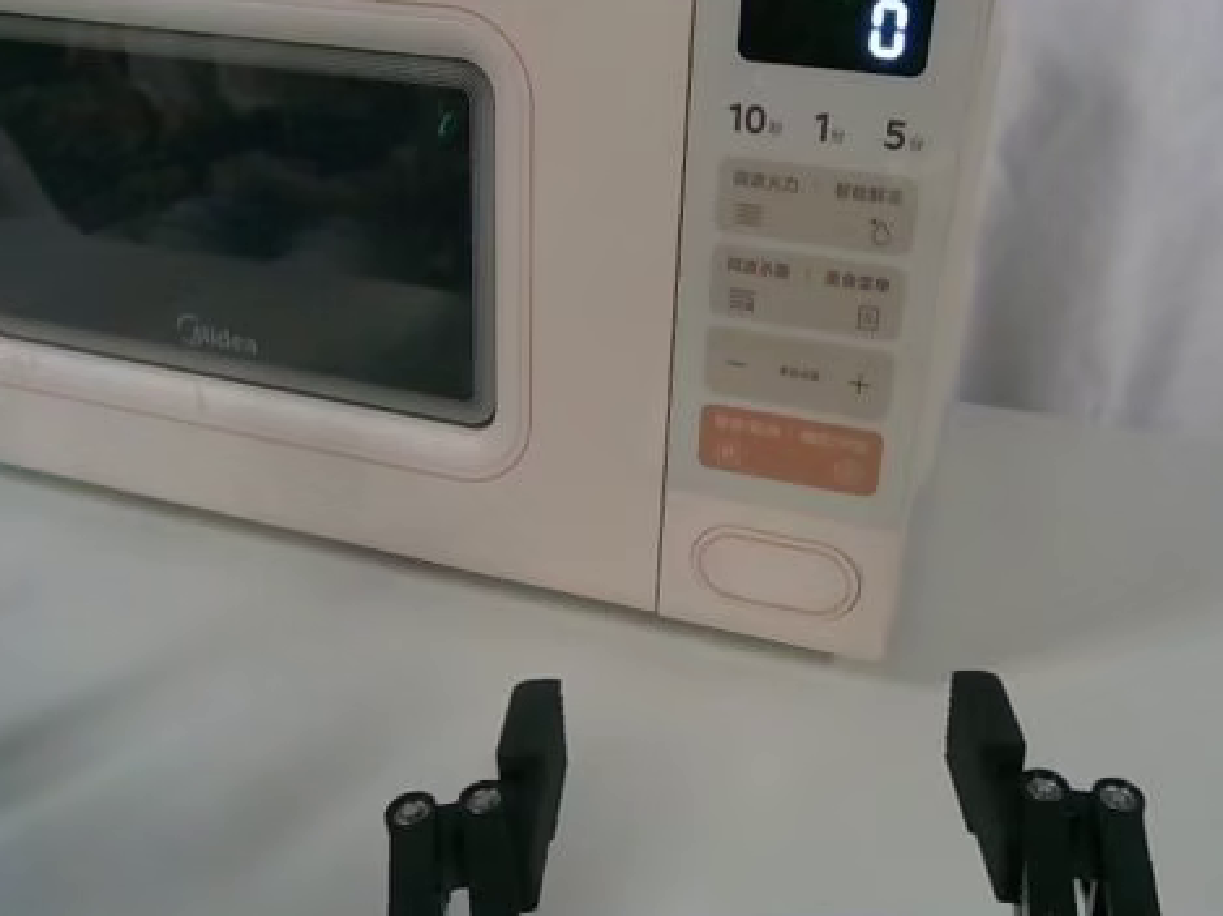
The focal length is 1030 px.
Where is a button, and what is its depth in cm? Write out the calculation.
Position in the image: (780, 570)
Edges: (691, 555), (860, 589)
Apparent size = sqrt((860 - 691)^2 + (589 - 555)^2) = 172 px
True size ≈ 5.8 cm
Depth = focal length * true size / apparent size = 1030 * 5.8 / 172 = 34.7 cm
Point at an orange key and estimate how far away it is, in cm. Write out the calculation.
Position in the image: (788, 452)
Edges: (701, 433), (880, 466)
Apparent size = sqrt((880 - 701)^2 + (466 - 433)^2) = 182 px
True size ≈ 5.8 cm
Depth = focal length * true size / apparent size = 1030 * 5.8 / 182 = 32.8 cm
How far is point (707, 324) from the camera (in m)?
0.319
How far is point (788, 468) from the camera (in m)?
0.329
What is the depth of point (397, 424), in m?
0.369
